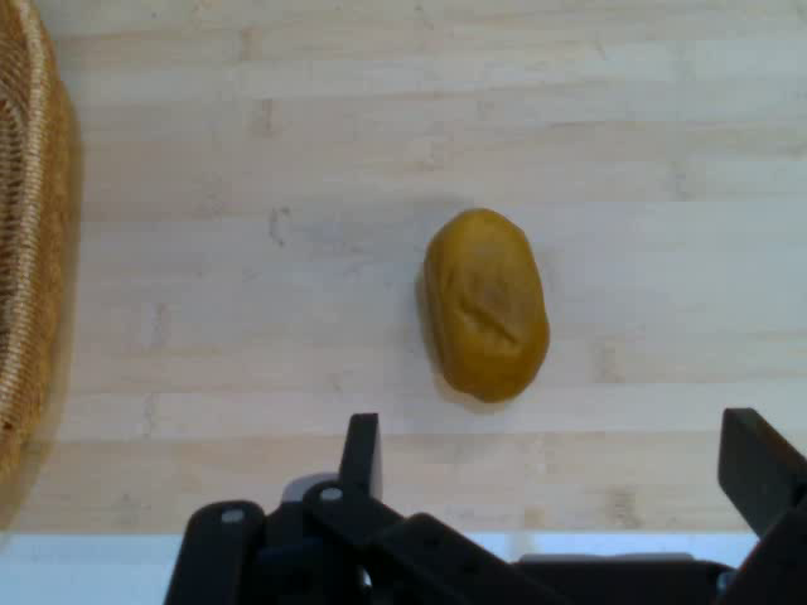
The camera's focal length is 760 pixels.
Question: What's the yellow-brown rounded fruit located at 481,271's width? I need it in meters. Roughly is fine.
Answer: 0.05 meters

Question: If you stretched a string from the wicker basket located at 27,198 straight to the yellow-brown rounded fruit located at 481,271, how long would it be? I need it in meters. Roughly is fine.
Answer: 0.22 meters

Question: Give the true size of the yellow-brown rounded fruit located at 481,271 along its longest axis. I need it in meters. Roughly is fine.
Answer: 0.09 meters

Question: Work out how far the yellow-brown rounded fruit located at 481,271 is from the camera's viewpoint. I need it in meters. Roughly is fine.
Answer: 0.35 meters

